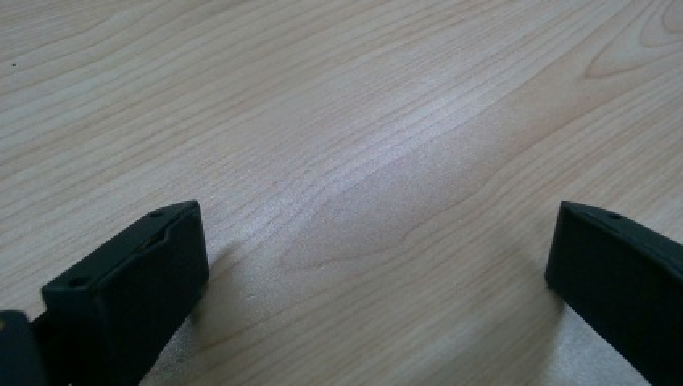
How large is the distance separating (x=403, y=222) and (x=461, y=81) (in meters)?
0.061

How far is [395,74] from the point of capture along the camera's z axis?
5.08 inches

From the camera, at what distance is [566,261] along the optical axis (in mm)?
79

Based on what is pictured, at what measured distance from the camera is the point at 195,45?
5.33 inches

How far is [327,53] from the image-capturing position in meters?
0.134

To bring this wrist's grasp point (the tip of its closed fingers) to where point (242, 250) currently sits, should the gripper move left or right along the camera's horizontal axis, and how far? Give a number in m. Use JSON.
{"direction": "left", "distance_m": 0.038}

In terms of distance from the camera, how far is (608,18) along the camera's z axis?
143 millimetres

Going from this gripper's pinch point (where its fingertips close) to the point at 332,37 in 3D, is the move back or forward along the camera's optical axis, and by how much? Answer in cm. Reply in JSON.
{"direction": "forward", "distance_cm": 2.4}

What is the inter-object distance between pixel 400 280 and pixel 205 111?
8.6 centimetres

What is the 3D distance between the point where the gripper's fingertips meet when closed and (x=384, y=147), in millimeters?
23

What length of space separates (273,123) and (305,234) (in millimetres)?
42

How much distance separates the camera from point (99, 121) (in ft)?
0.391

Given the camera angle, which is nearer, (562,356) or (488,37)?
(562,356)

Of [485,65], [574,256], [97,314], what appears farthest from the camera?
[485,65]

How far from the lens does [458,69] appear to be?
0.427ft

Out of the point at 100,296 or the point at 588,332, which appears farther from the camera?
the point at 588,332

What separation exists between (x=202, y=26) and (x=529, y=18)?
0.439ft

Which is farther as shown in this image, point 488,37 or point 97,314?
point 488,37

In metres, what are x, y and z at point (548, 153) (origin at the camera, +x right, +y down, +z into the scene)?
(0.068, -0.013, 0.114)

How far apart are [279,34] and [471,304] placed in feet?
0.391

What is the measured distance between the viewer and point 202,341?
89 millimetres

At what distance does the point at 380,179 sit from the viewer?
11.0 centimetres

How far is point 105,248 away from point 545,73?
14.7 cm

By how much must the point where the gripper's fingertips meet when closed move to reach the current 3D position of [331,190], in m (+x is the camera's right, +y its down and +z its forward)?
(-0.013, -0.008, -0.006)

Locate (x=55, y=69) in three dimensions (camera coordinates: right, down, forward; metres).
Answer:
(-0.107, -0.046, 0.129)

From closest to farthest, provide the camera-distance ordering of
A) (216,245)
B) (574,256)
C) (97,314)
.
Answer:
(97,314), (574,256), (216,245)

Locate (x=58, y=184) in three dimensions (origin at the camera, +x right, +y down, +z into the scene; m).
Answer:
(-0.088, -0.003, 0.108)
